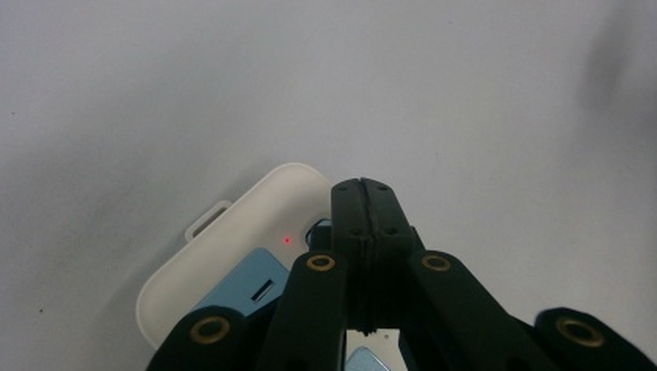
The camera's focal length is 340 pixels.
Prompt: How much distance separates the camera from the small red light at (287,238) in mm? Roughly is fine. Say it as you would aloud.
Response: One hundred nine millimetres

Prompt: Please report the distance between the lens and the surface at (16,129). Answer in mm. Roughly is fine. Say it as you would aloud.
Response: One hundred twenty-eight millimetres

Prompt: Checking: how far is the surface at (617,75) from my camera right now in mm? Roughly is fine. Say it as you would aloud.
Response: Two hundred fifteen millimetres

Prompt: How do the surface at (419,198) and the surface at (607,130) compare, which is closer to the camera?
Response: The surface at (419,198)

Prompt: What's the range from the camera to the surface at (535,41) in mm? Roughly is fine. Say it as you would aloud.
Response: Two hundred eight millimetres

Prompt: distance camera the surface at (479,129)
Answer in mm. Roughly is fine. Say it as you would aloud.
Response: One hundred seventy-seven millimetres

